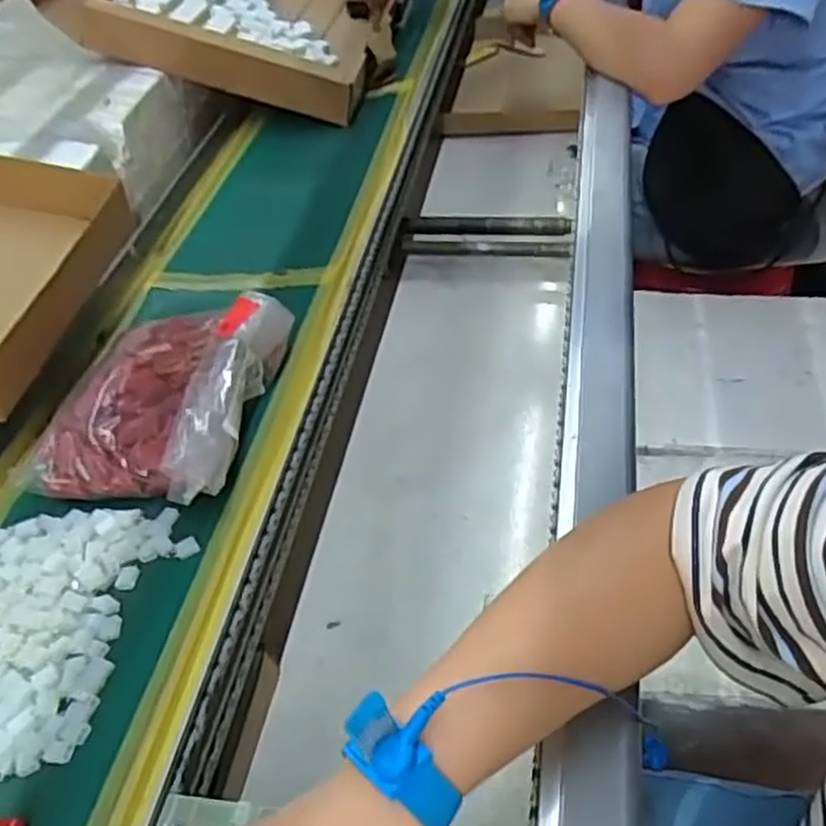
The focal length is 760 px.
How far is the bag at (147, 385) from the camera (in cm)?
52.9
